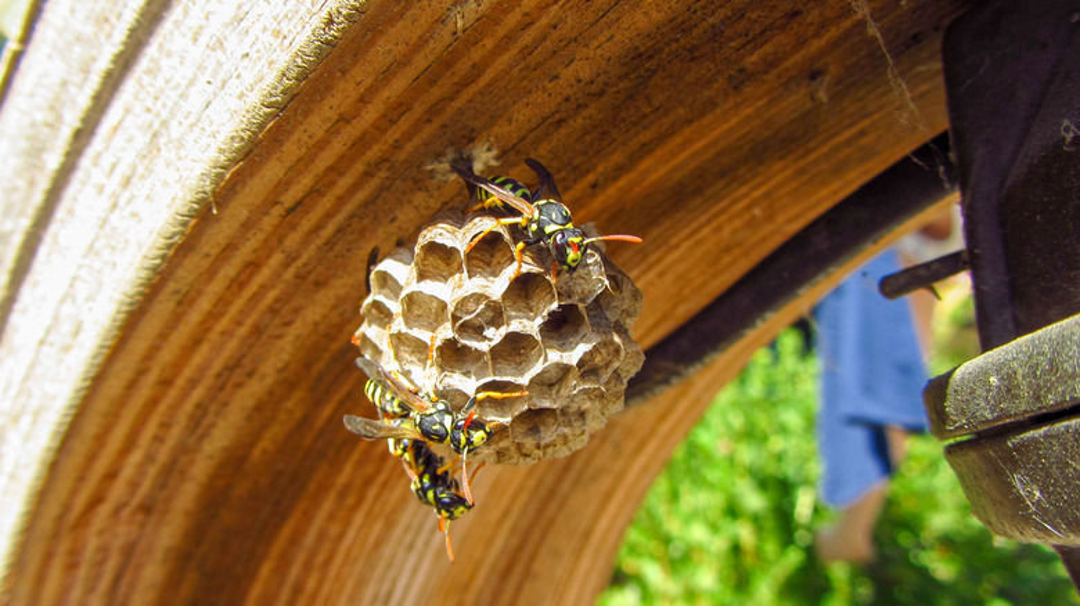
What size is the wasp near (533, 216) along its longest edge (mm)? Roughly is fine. 23 mm.
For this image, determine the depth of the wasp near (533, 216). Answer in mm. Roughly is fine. 111 mm.
